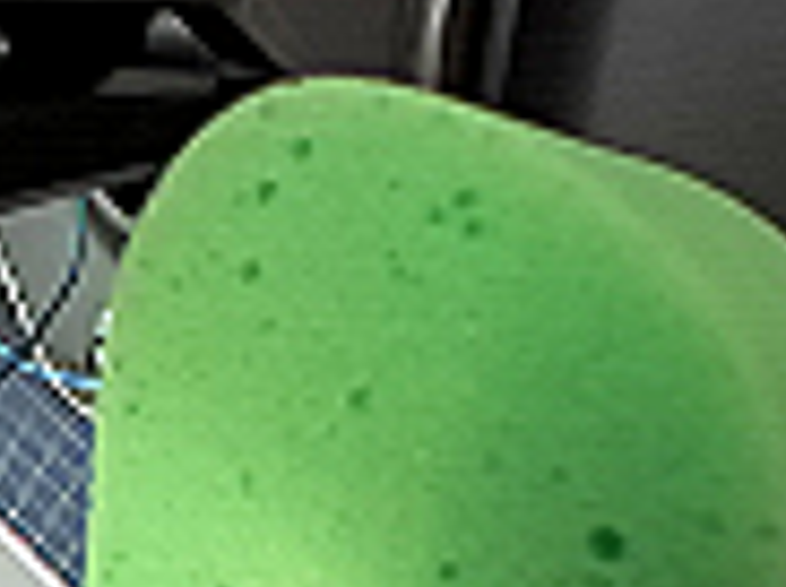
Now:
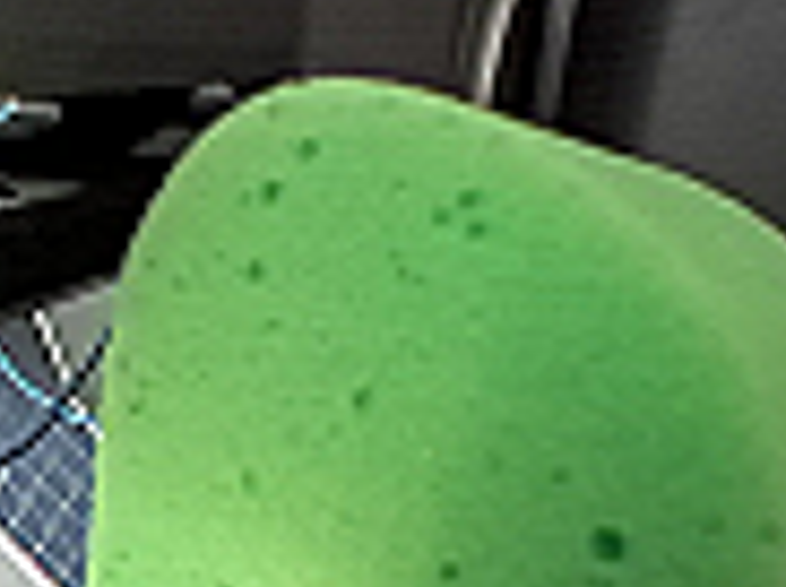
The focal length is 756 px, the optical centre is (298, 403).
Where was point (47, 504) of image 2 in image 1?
[21, 470]
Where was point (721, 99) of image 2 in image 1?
[673, 40]
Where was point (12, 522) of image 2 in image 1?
out of view
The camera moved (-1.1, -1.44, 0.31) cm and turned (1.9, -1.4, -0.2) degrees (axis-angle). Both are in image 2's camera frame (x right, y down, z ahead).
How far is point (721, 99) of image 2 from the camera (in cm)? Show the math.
Same point in image 1: (673, 40)
Lens distortion: small
Corrected for the turn = (673, 40) rotated by (-1.9, 1.4, 0.2) degrees = (692, 67)
Disparity in y = 67 - 99 = -32 px
Pixels from centre = 67 - 403 = -336 px
Depth = (focal length * move down - pixels from centre * move ahead) / disparity = (756 * (-1.44) - (-336) * 0.31) / (-32) = (-1088.64 - (-104.16)) / (-32) = -984.48 / (-32) = 30.8 cm
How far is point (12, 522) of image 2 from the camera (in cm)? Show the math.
Same point in image 1: out of view, so can't triangulate
Depth by eye ~ 111.6 cm
